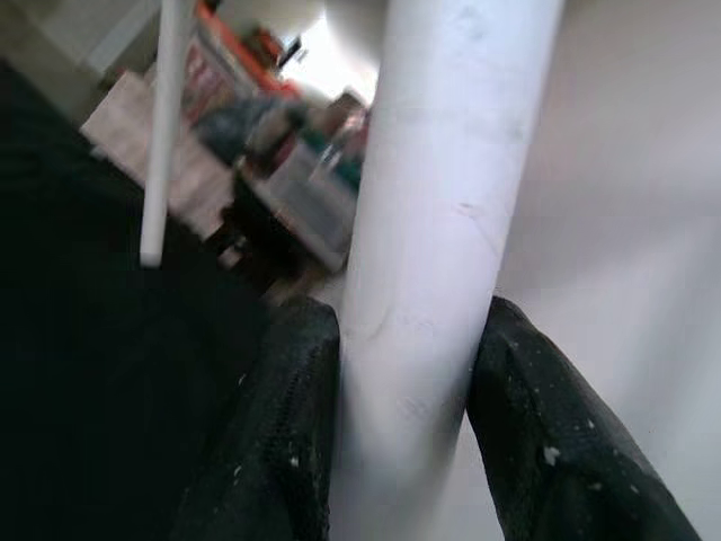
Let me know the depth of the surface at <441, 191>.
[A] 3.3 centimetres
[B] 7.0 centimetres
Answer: B
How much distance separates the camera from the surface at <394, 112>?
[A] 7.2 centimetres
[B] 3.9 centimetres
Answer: A
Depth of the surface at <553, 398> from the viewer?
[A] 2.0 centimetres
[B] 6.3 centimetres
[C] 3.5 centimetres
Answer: B
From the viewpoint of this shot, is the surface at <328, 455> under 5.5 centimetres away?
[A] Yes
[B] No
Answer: B
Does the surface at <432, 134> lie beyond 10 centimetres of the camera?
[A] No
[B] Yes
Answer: A
